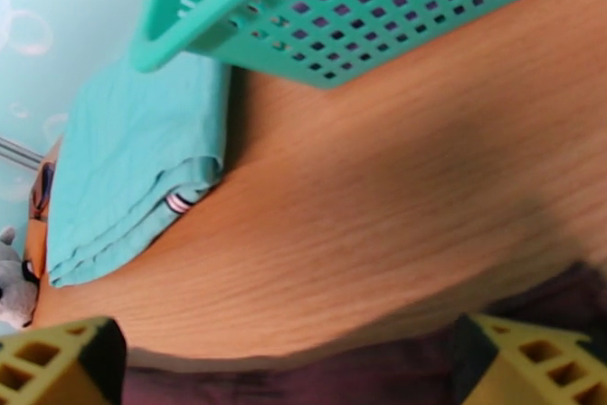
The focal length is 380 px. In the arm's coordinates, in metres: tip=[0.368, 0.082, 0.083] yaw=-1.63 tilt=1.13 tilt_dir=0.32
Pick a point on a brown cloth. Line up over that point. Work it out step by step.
Brown cloth: pixel (396, 380)
Where the gripper would land: (403, 342)
Error right in the image ~ -0.003 m
Error up in the image ~ -0.016 m
Image right, in the arm's axes = (cos(yaw), sin(yaw)) = (cos(-1.63), sin(-1.63)) = (-0.059, -0.998)
Image up, in the arm's axes = (-sin(yaw), cos(yaw)) = (0.998, -0.059)
Move = error right * image right + error up * image up = -0.003 * (-0.059, -0.998) + (-0.016) * (0.998, -0.059) = (-0.016, 0.004) m
Target = tip + move = (0.368, 0.082) + (-0.016, 0.004) = (0.352, 0.086) m
Distance to move = sqrt((-0.016)**2 + 0.004**2) = 0.016 m
Lined up already (within 0.02 m)? 0.016 < 0.02, so yes
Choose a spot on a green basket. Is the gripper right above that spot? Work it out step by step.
Green basket: pixel (313, 9)
Where the gripper would land: (403, 342)
Error right in the image ~ 0.012 m (measured parallel to the ground, though from here the point appears left of the landing spot)
Error up in the image ~ 0.115 m
Image right, in the arm's axes = (cos(yaw), sin(yaw)) = (cos(-1.63), sin(-1.63)) = (-0.059, -0.998)
Image up, in the arm's axes = (-sin(yaw), cos(yaw)) = (0.998, -0.059)
Move = error right * image right + error up * image up = 0.012 * (-0.059, -0.998) + 0.115 * (0.998, -0.059) = (0.114, -0.019) m
Target = tip + move = (0.368, 0.082) + (0.114, -0.019) = (0.482, 0.063) m
Distance to move = sqrt(0.114**2 + (-0.019)**2) = 0.116 m
Lined up (within 0.02 m)? 0.116 >= 0.02, so no
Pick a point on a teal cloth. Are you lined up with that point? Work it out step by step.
Teal cloth: pixel (145, 135)
Where the gripper would land: (403, 342)
Error right in the image ~ -0.170 m
Error up in the image ~ 0.151 m
Image right, in the arm's axes = (cos(yaw), sin(yaw)) = (cos(-1.63), sin(-1.63)) = (-0.059, -0.998)
Image up, in the arm's axes = (-sin(yaw), cos(yaw)) = (0.998, -0.059)
Move = error right * image right + error up * image up = -0.170 * (-0.059, -0.998) + 0.151 * (0.998, -0.059) = (0.161, 0.161) m
Target = tip + move = (0.368, 0.082) + (0.161, 0.161) = (0.529, 0.243) m
Distance to move = sqrt(0.161**2 + 0.161**2) = 0.228 m
Lined up (within 0.02 m)? 0.228 >= 0.02, so no
